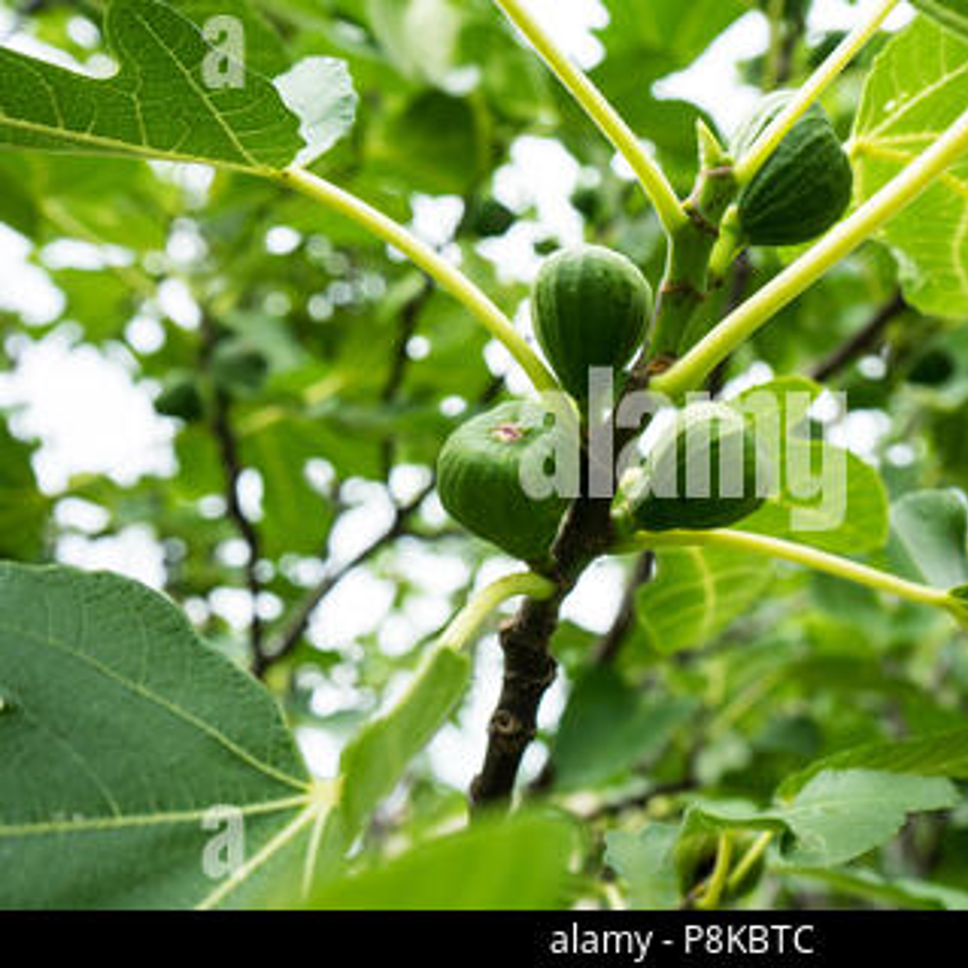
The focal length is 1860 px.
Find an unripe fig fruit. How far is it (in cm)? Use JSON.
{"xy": [508, 477], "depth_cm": 40.0}
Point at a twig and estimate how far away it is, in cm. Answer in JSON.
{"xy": [538, 635], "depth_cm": 42.2}
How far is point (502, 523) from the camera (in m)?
0.406
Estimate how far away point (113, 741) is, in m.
0.383
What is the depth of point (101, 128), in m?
0.432
